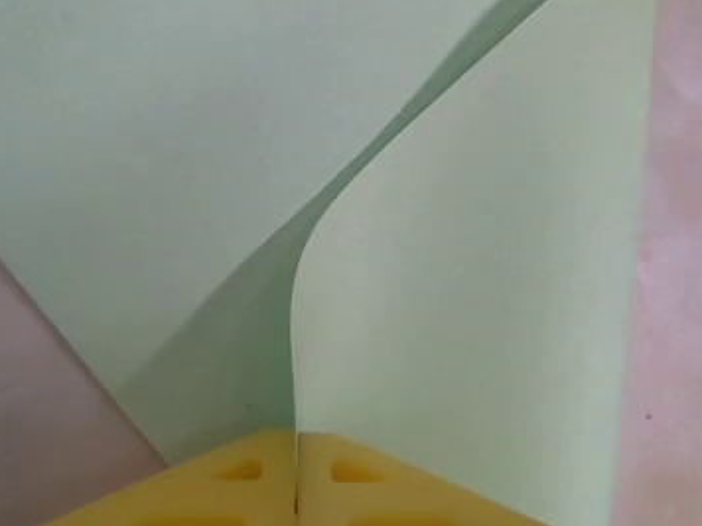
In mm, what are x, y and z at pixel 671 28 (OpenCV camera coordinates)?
(47, -35, 114)

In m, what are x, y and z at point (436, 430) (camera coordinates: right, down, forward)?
(0.011, 0.021, 0.104)

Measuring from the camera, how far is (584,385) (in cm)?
11.2

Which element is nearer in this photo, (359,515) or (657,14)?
(359,515)

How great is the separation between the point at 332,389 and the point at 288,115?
3.4 cm

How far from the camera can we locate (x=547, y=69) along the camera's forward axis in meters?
0.11

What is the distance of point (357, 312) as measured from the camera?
9.9 centimetres

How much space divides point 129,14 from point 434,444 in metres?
0.07

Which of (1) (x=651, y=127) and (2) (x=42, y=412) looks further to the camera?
(1) (x=651, y=127)

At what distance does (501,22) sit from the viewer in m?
0.10

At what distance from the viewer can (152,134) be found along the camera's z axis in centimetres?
8.9

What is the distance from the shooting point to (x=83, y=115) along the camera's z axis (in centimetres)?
8.6

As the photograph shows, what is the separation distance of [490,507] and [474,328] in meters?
0.03

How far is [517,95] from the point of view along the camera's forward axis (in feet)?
0.34

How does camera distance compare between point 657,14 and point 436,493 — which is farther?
point 657,14

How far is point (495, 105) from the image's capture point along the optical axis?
0.10 meters

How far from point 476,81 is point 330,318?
37 mm

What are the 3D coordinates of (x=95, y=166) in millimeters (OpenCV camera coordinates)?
(-29, -11, 87)

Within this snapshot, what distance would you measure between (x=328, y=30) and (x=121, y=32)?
0.03 meters

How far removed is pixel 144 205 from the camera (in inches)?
3.51

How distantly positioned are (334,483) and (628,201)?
0.201ft
